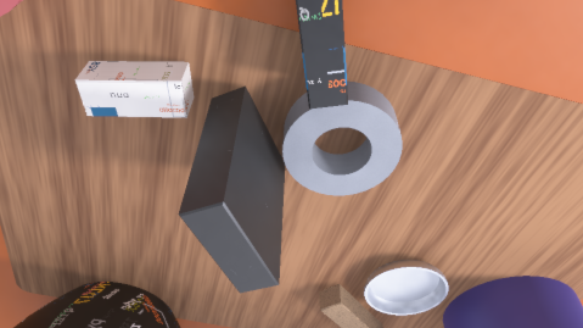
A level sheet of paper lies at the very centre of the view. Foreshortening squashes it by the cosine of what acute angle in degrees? approx. 39°
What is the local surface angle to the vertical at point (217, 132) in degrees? approx. 0°
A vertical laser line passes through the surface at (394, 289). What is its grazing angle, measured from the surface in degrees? approx. 90°
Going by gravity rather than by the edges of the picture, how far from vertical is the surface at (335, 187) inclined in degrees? approx. 90°
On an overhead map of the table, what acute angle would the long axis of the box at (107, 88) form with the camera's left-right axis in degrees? approx. 1°
